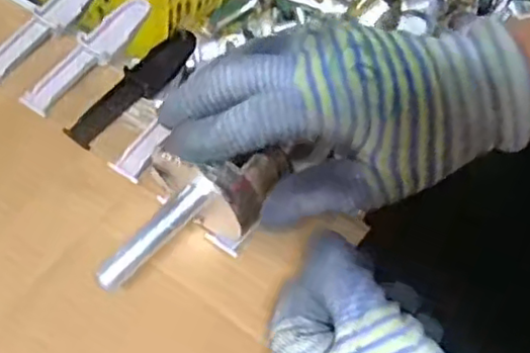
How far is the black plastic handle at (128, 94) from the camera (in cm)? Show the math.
Edge pixels: (71, 139), (196, 39)
Real span ≈ 9.9 cm
Apparent span = √((196 - 71)² + (139 - 39)²) = 160 px
Focal length ≈ 650 px
Distance from the camera = focal length · real span / apparent span = 650 · 9.9 / 160 = 40.2 cm
